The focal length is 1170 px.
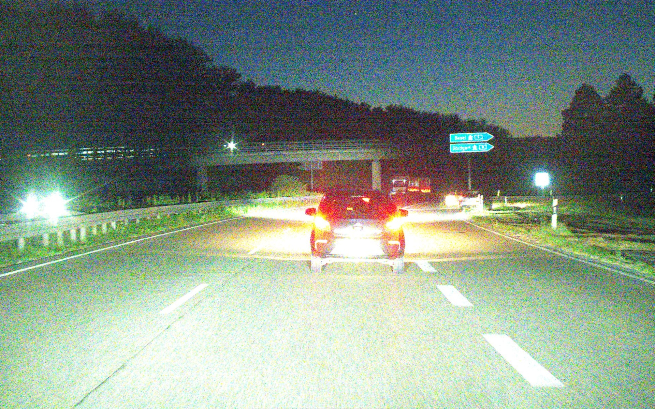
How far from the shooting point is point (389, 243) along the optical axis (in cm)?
1889

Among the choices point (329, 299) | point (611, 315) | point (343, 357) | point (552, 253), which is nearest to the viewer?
point (343, 357)

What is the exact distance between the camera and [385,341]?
1164cm

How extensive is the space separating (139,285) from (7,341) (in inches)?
251

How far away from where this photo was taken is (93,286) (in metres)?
17.3

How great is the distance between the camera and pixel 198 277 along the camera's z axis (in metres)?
19.2

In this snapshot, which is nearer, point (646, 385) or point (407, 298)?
point (646, 385)

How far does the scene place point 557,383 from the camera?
30.2ft

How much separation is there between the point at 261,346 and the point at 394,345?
130 centimetres

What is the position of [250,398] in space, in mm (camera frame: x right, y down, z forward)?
(-544, 1432, 8491)

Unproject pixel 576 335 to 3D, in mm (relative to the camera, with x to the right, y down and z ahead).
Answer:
(2623, 1407, 12206)

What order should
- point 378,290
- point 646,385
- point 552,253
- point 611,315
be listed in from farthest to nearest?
point 552,253 → point 378,290 → point 611,315 → point 646,385

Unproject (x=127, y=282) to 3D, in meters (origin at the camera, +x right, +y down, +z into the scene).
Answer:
(-3.07, 1.26, 18.17)

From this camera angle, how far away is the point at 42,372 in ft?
31.2

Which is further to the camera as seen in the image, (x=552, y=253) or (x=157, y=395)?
(x=552, y=253)

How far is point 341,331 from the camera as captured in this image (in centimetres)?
1237

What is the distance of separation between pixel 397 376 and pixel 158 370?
6.56 feet

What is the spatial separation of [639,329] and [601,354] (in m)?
2.08

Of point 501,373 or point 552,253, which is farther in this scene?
point 552,253

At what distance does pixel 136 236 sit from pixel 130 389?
80.2 feet

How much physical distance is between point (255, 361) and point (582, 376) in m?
2.81

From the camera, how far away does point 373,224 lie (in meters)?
18.9

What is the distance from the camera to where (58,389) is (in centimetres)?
868
